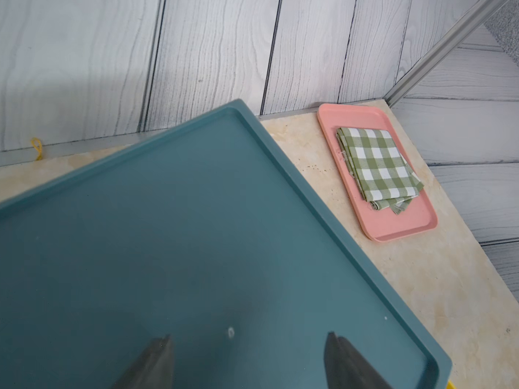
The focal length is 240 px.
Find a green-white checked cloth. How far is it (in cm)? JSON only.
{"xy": [388, 182], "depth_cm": 52.1}
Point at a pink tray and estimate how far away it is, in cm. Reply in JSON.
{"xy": [384, 225], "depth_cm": 49.0}
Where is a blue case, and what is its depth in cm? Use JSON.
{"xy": [187, 239], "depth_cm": 12.4}
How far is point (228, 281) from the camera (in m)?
0.122
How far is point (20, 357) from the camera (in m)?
0.088
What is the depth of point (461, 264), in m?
0.529
